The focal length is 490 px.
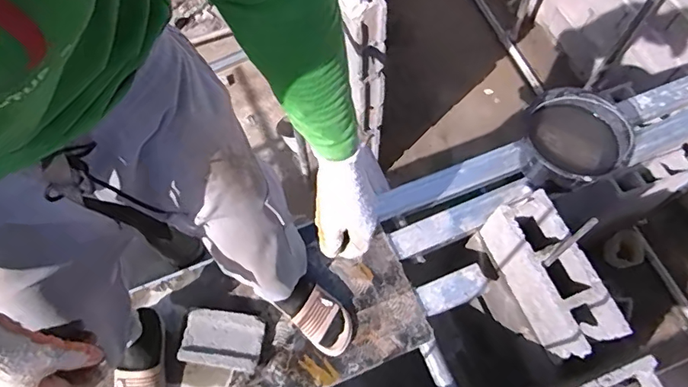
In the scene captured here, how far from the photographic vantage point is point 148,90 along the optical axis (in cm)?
46.3

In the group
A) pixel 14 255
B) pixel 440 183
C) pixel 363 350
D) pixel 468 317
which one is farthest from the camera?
pixel 468 317

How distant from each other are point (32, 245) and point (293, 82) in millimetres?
349

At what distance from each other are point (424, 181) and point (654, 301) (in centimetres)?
184.4

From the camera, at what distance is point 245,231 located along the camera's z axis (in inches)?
25.83

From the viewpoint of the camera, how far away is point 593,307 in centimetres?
106.3

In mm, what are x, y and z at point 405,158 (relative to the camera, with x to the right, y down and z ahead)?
(376, -211, 2961)

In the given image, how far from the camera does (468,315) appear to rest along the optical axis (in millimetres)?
1612

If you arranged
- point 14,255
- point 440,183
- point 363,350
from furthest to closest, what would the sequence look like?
point 440,183, point 363,350, point 14,255

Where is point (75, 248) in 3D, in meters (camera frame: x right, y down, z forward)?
(-0.318, 0.065, 0.574)

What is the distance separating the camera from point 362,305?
1.198m

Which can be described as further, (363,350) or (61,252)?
(363,350)

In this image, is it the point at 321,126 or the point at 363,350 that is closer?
the point at 321,126

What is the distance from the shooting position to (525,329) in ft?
4.053

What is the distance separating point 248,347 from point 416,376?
1499 mm

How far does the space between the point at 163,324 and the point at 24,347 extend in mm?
718

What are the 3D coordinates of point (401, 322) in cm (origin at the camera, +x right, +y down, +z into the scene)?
(13.9, 31.3, 117.9)

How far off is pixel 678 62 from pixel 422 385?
198.0 cm

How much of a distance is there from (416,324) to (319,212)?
2.319 ft

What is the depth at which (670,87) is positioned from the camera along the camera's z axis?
140.9cm

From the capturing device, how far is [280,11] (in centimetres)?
35.0

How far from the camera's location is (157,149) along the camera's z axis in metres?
0.523
